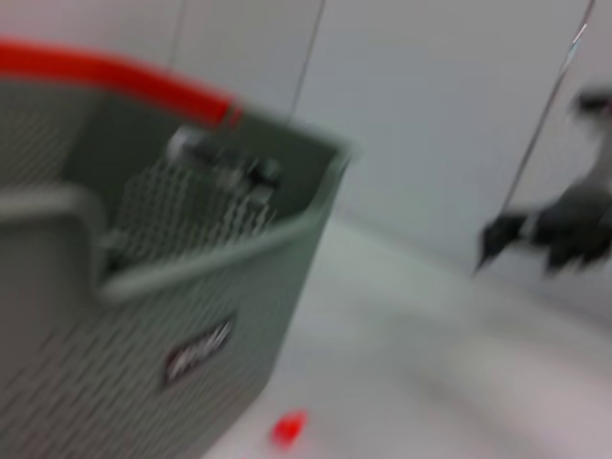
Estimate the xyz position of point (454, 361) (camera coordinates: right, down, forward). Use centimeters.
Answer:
(16.5, 13.7, 62.5)

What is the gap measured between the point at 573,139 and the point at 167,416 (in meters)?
0.756

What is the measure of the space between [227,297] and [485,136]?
0.698 m

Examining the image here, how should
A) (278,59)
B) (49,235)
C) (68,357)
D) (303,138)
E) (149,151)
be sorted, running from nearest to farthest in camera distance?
(49,235) < (68,357) < (303,138) < (149,151) < (278,59)

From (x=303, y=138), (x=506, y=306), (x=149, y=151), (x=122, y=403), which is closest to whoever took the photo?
(x=122, y=403)

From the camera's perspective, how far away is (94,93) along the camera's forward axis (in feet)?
1.622

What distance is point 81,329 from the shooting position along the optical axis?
0.211 m

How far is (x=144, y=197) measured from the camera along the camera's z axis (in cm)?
51.6

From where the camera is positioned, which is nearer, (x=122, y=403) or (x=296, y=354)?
(x=122, y=403)

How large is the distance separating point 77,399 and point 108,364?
0.016 meters

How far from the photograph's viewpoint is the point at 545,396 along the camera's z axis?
2.024 ft

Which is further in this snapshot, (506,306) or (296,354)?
(506,306)

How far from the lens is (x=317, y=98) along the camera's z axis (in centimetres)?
98.9

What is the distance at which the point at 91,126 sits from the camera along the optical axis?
0.502m

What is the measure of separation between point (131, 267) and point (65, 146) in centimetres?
11.9

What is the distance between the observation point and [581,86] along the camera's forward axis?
0.832 m

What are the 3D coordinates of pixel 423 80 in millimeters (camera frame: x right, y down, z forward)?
(192, -239, 917)

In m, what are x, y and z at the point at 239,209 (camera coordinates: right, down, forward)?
(-0.051, -0.020, 0.483)

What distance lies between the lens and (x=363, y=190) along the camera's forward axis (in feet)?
3.222

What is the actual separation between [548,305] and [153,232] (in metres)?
0.640

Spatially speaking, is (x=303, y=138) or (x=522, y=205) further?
(x=522, y=205)

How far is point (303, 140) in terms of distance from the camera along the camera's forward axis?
17.64 inches
